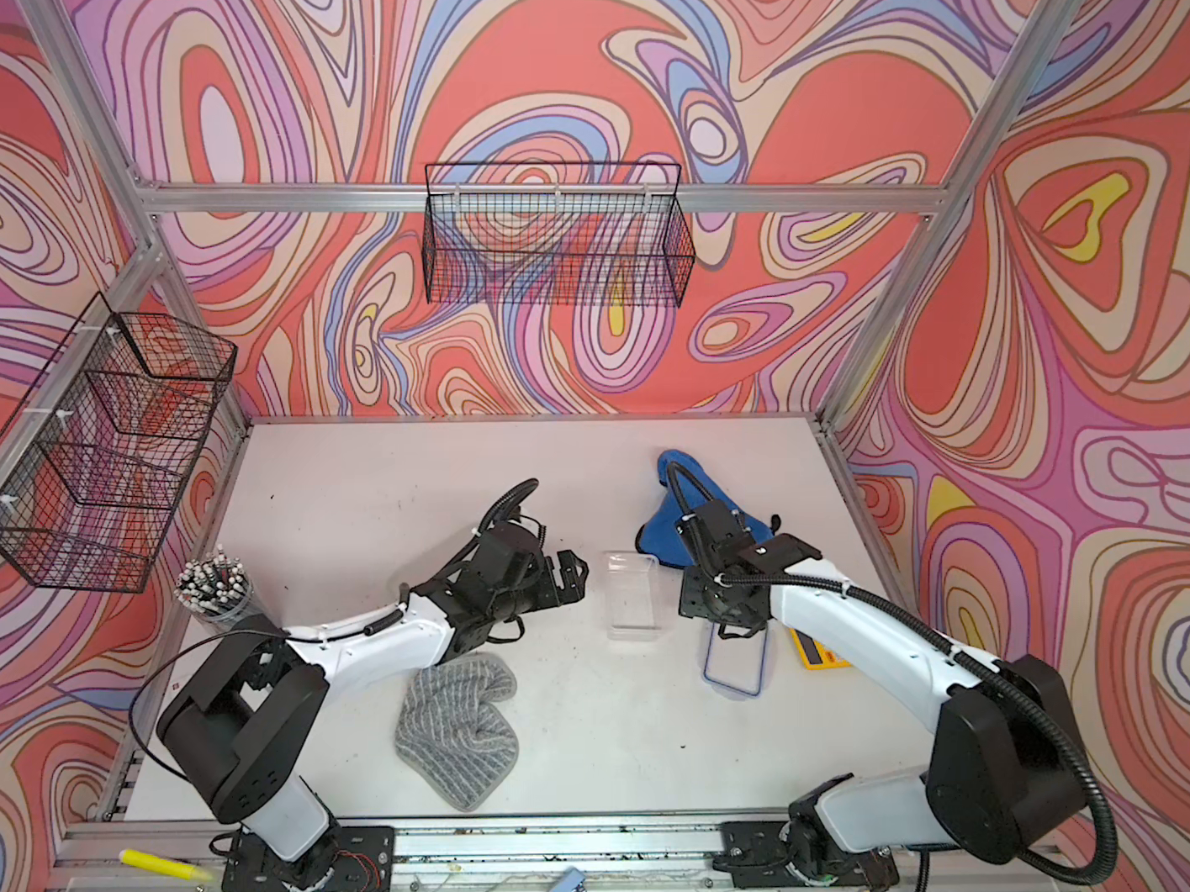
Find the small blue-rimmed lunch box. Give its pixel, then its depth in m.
(732, 687), 0.882 m
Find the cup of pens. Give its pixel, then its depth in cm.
(224, 589), 78.1 cm
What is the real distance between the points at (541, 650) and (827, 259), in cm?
78.0
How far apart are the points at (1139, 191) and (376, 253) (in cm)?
94.8
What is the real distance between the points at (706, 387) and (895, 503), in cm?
38.4
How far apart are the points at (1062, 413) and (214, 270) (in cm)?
120.2
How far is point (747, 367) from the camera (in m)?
1.175
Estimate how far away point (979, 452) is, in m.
0.864
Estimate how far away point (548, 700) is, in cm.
87.0
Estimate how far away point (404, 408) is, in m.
1.249
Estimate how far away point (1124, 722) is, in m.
0.666
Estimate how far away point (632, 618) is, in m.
0.955
